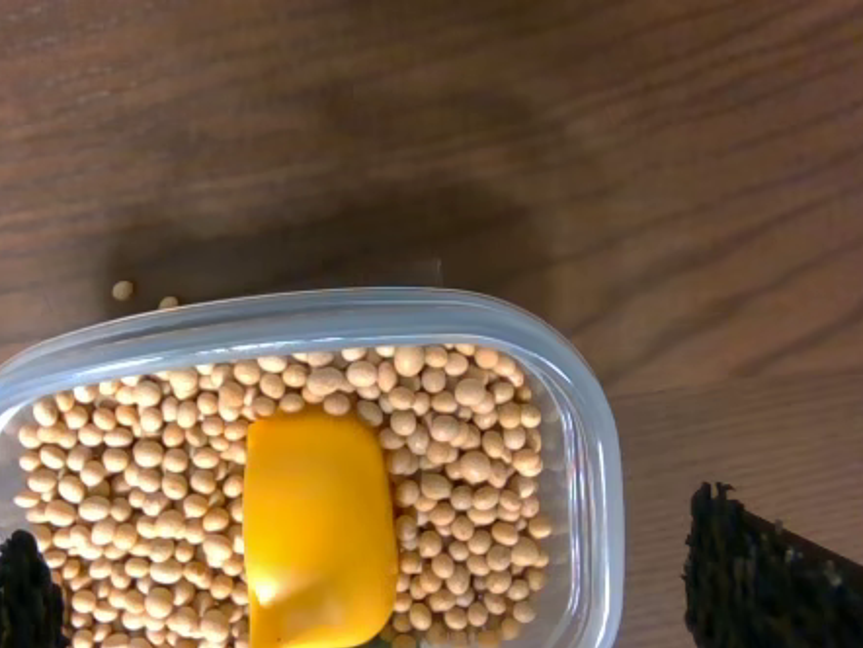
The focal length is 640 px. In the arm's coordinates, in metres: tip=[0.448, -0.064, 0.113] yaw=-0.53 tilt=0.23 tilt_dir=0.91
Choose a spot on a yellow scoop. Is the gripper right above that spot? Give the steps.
Yellow scoop: at (321, 539)
Spot straight below the gripper: (341, 435)
Gap right in the image ≈ -0.006 m
Gap up in the image ≈ -0.024 m
Image right, in the arm's axes = (cos(yaw), sin(yaw)) = (cos(-0.53), sin(-0.53)) = (0.863, -0.506)
Image up, in the arm's axes = (-sin(yaw), cos(yaw)) = (0.506, 0.863)
Move = gap right × image right + gap up × image up = -0.006 × (0.863, -0.506) + (-0.024) × (0.506, 0.863) = (-0.017, -0.018) m
New position = tip + move = (0.448, -0.064) + (-0.017, -0.018) = (0.431, -0.082) m
Length of the move = √((-0.017)² + (-0.018)²) = 0.025 m
Lined up (within 0.02 m)? 0.025 ≥ 0.02, so no
